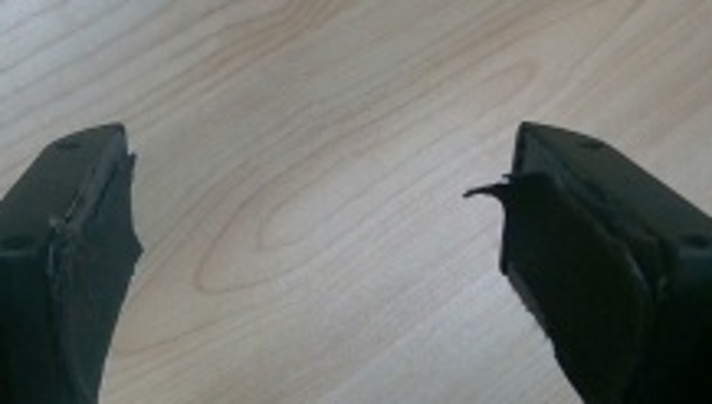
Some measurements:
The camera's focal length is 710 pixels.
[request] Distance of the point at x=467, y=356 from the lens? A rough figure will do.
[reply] 22 centimetres
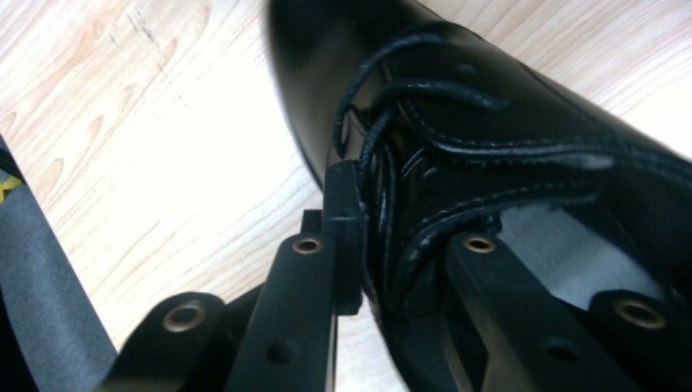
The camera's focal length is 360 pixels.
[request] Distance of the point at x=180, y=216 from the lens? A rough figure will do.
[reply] 25 centimetres
